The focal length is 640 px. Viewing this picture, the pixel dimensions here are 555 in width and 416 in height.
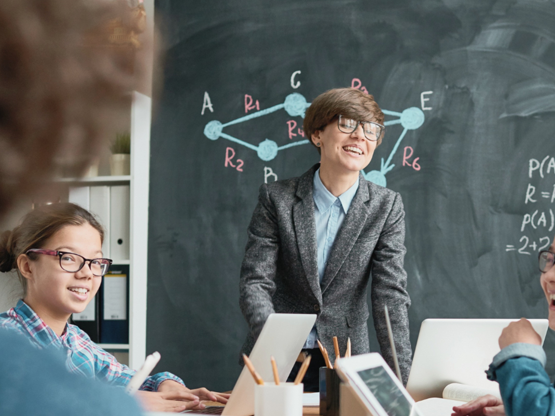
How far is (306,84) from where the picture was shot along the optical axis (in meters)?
3.15

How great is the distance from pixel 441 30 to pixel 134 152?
1614 mm

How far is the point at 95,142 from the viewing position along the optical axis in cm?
50

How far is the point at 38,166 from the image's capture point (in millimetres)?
461

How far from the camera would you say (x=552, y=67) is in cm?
290

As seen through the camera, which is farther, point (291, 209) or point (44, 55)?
point (291, 209)

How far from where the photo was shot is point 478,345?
1.54m

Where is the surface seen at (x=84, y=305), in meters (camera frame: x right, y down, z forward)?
(-0.53, 0.27, 1.78)

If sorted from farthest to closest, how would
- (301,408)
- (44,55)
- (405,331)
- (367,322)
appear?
1. (367,322)
2. (405,331)
3. (301,408)
4. (44,55)

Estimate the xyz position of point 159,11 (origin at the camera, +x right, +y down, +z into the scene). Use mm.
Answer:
(-612, -1019, 3363)

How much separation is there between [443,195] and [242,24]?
1319 mm

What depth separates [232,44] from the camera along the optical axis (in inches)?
128

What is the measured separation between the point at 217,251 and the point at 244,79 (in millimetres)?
876

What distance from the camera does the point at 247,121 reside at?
3200 mm

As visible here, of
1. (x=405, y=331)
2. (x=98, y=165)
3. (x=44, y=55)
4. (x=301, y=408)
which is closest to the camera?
(x=44, y=55)

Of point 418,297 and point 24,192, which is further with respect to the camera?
point 418,297

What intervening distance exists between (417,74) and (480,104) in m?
0.33

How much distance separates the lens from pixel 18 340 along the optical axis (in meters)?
0.42

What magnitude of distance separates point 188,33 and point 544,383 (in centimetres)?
266

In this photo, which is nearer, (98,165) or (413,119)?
(98,165)

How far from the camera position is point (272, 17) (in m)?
3.23

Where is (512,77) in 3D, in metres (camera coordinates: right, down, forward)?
(1.08, -0.60, 2.94)

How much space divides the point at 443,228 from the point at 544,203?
1.50ft
